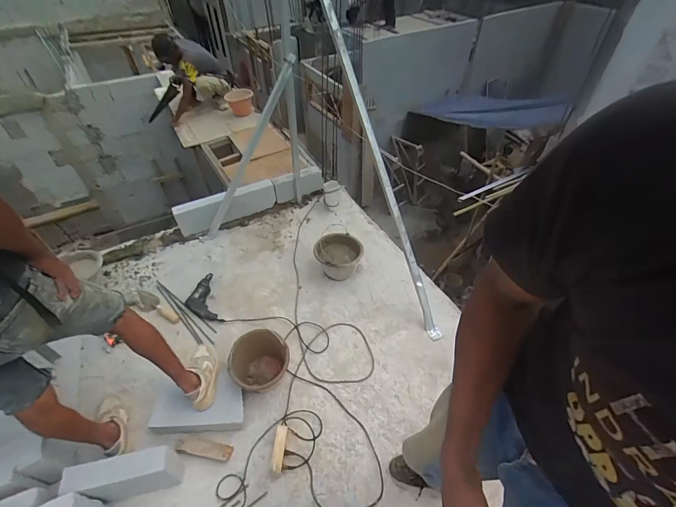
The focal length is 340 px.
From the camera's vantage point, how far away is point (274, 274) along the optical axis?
1.809m

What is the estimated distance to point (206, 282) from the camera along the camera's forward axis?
1.694 m

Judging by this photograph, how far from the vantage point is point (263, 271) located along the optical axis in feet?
5.946

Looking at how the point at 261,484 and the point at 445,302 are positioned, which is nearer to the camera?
the point at 261,484

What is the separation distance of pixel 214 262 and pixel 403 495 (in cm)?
136.2

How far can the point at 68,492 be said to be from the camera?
0.991 meters

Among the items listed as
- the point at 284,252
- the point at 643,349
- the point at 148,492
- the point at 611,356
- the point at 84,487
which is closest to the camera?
the point at 643,349

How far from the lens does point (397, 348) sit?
5.019 feet

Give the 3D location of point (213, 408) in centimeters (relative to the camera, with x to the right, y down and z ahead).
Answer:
(-45.8, 57.2, 126.8)

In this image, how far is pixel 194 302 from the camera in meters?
1.606

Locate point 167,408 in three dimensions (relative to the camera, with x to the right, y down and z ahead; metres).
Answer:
(-0.602, 0.546, 1.215)

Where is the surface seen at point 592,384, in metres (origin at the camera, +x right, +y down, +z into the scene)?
(0.178, 0.092, 0.241)

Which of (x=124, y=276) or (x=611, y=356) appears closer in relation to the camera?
(x=611, y=356)

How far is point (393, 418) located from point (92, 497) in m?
1.001

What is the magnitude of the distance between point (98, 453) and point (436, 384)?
4.050ft

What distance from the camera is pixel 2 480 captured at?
40.44 inches

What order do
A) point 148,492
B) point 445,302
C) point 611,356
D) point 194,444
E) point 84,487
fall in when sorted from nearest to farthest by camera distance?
point 611,356
point 84,487
point 148,492
point 194,444
point 445,302

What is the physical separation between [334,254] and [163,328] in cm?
85.8

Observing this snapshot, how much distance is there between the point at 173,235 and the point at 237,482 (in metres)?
1.287

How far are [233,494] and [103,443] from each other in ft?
1.529

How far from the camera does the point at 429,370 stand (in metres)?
1.466

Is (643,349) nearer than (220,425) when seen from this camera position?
Yes

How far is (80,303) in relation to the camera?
2.914 feet
